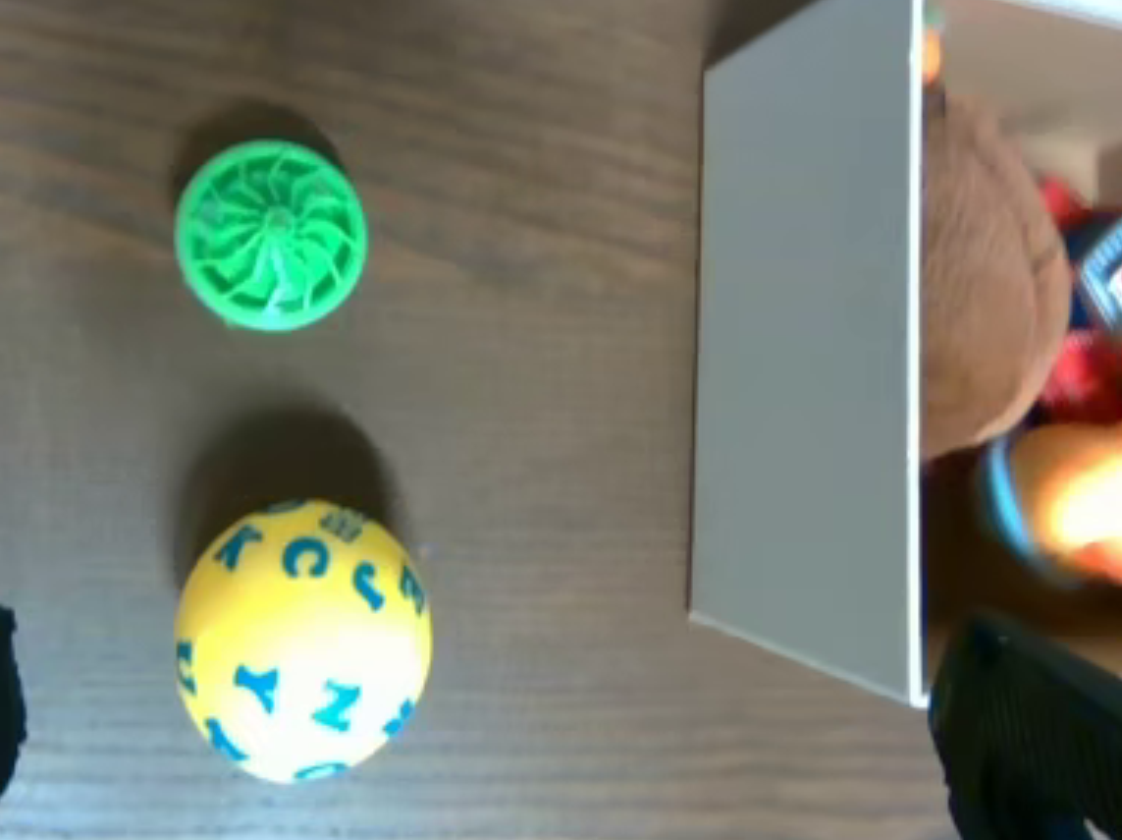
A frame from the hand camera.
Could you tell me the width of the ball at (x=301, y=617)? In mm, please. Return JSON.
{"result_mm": 59}
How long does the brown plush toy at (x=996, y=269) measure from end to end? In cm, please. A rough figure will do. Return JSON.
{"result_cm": 9}
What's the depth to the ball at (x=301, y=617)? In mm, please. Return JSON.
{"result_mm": 218}
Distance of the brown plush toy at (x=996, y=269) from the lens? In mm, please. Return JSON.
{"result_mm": 249}
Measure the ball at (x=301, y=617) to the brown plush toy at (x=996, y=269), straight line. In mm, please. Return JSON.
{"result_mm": 196}
